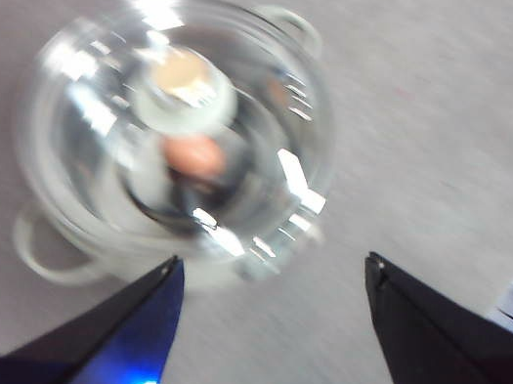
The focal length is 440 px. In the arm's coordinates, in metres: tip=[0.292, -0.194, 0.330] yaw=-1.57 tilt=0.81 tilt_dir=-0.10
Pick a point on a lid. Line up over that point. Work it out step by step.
Lid: at (174, 127)
Spot straight below the gripper: (242, 355)
Gap right in the image ≈ -0.056 m
Gap up in the image ≈ 0.136 m
Image right, in the arm's axes = (cos(yaw), sin(yaw)) = (cos(-1.57), sin(-1.57)) = (0.001, -1.000)
Image up, in the arm's axes = (-sin(yaw), cos(yaw)) = (1.000, 0.001)
Move = gap right × image right + gap up × image up = -0.056 × (0.001, -1.000) + 0.136 × (1.000, 0.001) = (0.136, 0.056) m
Goal = tip + move = (0.292, -0.194) + (0.136, 0.056) = (0.428, -0.138) m
Distance to move = √(0.136² + 0.056²) = 0.147 m
Lined up to begin with (within 0.02 m)? 0.147 ≥ 0.02, so no
